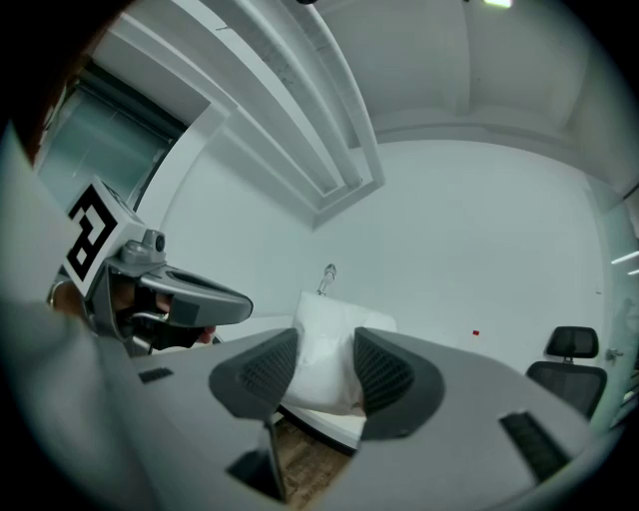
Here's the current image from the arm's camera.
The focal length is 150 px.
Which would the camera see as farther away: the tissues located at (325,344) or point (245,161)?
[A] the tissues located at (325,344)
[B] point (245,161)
B
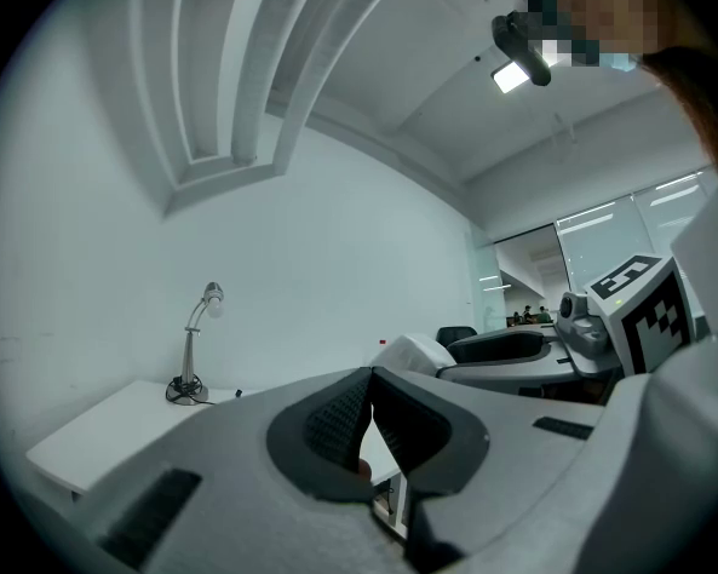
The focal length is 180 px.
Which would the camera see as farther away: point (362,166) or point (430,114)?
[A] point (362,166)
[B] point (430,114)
B
